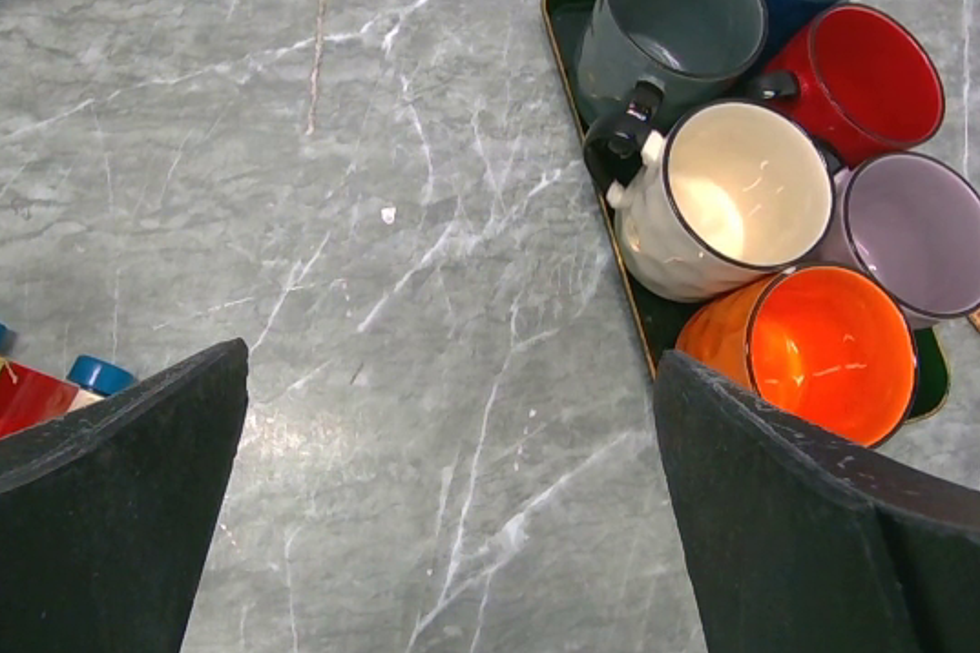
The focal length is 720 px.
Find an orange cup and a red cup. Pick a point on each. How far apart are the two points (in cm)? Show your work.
Orange cup: pixel (814, 338), depth ≈ 38.2 cm
Red cup: pixel (854, 81), depth ≈ 41.7 cm
Difference in the image plane ≈ 15.4 cm
Depth difference = 41.7 - 38.2 = 3.5 cm
Total distance = √(difference in the image plane² + depth difference²) = √(15.4² + 3.5²) = 15.8 cm
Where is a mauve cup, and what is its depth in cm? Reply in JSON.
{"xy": [911, 227], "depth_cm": 39.7}
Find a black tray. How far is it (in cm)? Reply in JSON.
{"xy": [566, 4], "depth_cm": 46.0}
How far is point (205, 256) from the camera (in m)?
0.378
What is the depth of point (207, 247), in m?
0.379
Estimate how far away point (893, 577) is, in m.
0.062
